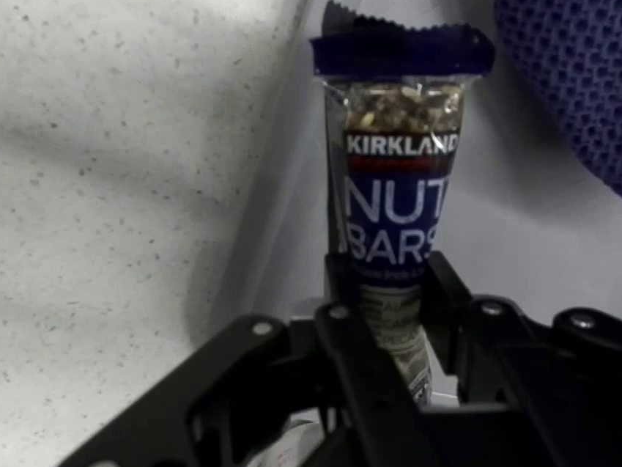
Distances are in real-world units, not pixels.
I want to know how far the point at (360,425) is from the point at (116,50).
Roughly 17.0 cm.

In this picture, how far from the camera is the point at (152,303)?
Roughly 25.0 cm.

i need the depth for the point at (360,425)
Roughly 8.3 cm.

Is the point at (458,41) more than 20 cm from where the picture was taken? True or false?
False.

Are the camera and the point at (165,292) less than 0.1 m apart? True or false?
False.

